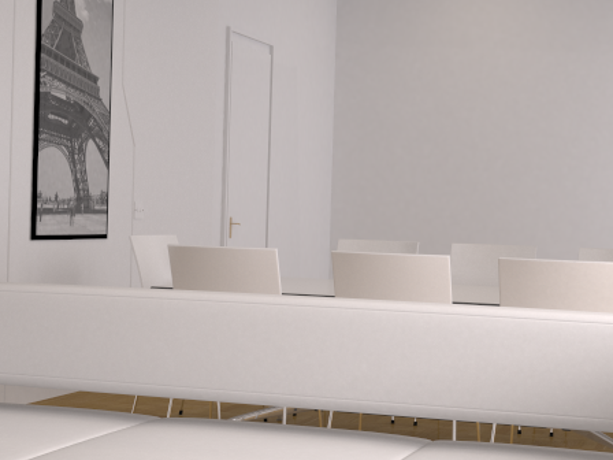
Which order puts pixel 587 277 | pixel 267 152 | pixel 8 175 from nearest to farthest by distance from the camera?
pixel 587 277, pixel 8 175, pixel 267 152

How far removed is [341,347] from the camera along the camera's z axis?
294 cm

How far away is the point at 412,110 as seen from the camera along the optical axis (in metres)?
11.2

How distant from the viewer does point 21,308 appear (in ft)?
10.7

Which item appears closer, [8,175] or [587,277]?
[587,277]

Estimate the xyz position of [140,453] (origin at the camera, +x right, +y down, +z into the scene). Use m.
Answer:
(-0.37, 0.49, 2.72)

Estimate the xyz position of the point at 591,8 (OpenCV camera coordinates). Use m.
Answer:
(2.54, -1.97, 10.65)

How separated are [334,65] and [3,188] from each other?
5.59 m

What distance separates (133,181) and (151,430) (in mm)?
4757

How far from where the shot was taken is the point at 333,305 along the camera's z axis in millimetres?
2983

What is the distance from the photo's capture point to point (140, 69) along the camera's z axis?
7.69 meters

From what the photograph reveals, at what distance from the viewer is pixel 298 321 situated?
9.83ft

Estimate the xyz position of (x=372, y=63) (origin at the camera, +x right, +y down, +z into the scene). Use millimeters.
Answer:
(626, -1561, 11384)

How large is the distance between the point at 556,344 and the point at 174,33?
5.74 metres

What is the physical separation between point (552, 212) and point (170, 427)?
816cm

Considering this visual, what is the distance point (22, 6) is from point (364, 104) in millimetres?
5322

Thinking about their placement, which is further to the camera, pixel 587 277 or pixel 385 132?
pixel 385 132

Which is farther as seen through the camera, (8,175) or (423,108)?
(423,108)

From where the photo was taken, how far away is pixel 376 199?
448 inches

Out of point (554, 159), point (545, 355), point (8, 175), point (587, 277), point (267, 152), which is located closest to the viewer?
point (545, 355)

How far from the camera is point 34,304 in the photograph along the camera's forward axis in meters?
3.26

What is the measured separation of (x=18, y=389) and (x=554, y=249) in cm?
567

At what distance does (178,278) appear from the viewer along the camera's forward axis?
197 inches
